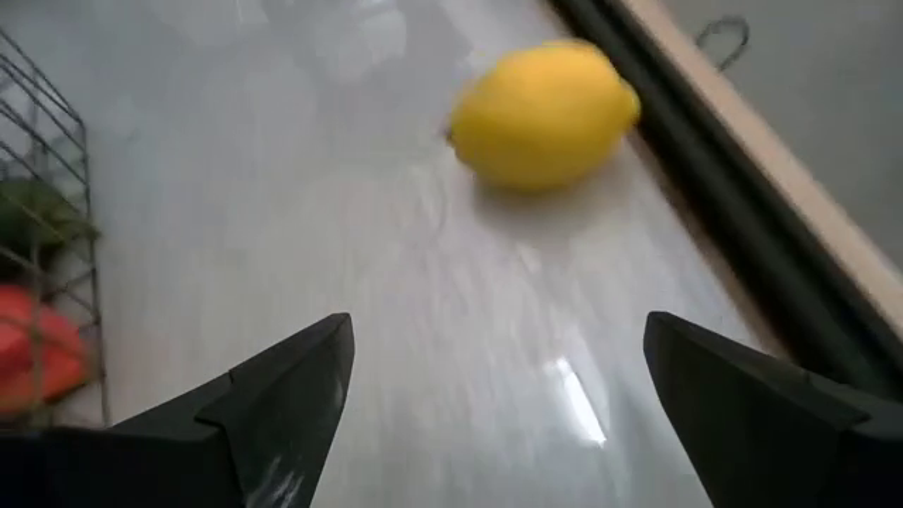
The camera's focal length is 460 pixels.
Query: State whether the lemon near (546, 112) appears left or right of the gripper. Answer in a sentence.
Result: To center on the lemon near (546, 112), the arm must translate right.
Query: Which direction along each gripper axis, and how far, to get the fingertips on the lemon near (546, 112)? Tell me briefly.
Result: Shift 2.1 cm right, 4.7 cm up and 7.4 cm forward.
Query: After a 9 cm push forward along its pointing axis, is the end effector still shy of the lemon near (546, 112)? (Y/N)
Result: N.
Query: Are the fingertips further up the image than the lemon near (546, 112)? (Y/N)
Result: N.
